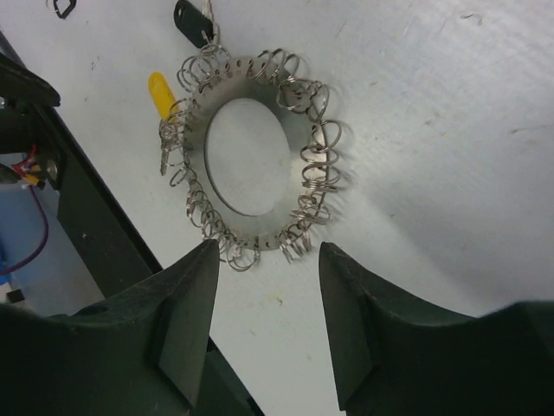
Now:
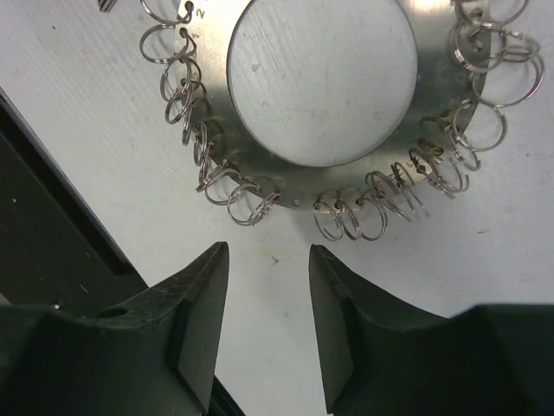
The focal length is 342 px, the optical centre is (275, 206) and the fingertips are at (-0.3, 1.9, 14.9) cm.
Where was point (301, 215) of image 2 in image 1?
[276, 253]
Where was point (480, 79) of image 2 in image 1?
[312, 108]
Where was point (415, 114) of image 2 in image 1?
[296, 151]
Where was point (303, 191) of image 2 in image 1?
[268, 234]
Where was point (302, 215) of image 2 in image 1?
[277, 253]
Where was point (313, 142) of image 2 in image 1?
[259, 197]
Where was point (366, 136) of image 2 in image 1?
[282, 177]
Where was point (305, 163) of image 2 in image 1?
[262, 212]
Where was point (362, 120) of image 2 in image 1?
[275, 169]
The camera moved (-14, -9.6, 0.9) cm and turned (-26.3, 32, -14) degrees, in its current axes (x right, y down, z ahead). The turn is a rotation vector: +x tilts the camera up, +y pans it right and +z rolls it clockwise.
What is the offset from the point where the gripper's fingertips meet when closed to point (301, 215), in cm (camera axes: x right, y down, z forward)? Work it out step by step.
Match in image 1: (276, 253)
Lens distortion: small
With the camera's turn undone = (276, 253) rotated by (26.3, -32, 14) degrees = (63, 52)
Parallax in x = 63 - 301 = -238 px
Pixels from centre = 63 - 275 = -212 px
Depth = (focal length * move right - pixels from centre * move ahead) / parallax = (342 * (-14) - (-212) * 0.9) / (-238) = (-4788 - (-190.8)) / (-238) = -4597.2 / (-238) = 19.3 cm
Right of the camera = (x - centre x) * depth / focal length = (301 - 275) * 19.3 / 342 = 1.5 cm
Down from the camera = (y - centre y) * depth / focal length = (215 - 206) * 19.3 / 342 = 0.5 cm
From the fingertips = (right, down, depth) - fingertips = (1.5, 0.5, 19.3) - (-0.3, 1.9, 14.9) = (1.8, -1.4, 4.4) cm
Between the fingers? no
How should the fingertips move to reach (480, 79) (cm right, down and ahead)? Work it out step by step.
Match in image 1: (312, 108)
Lens distortion: small
With the camera's turn undone = (312, 108) rotated by (26.3, -32, 14) degrees = (148, -140)
Parallax in x = 148 - 480 = -332 px
Pixels from centre = 148 - 275 = -127 px
Depth = (focal length * move right - pixels from centre * move ahead) / parallax = (342 * (-14) - (-127) * 0.9) / (-332) = (-4788 - (-114.3)) / (-332) = -4673.7 / (-332) = 14.1 cm
Right of the camera: about 8.6 cm
Down from the camera: about -5.3 cm
From the fingertips = (right, down, depth) - fingertips = (8.6, -5.3, 14.1) - (-0.3, 1.9, 14.9) = (8.9, -7.2, -0.8) cm
Between the fingers? no
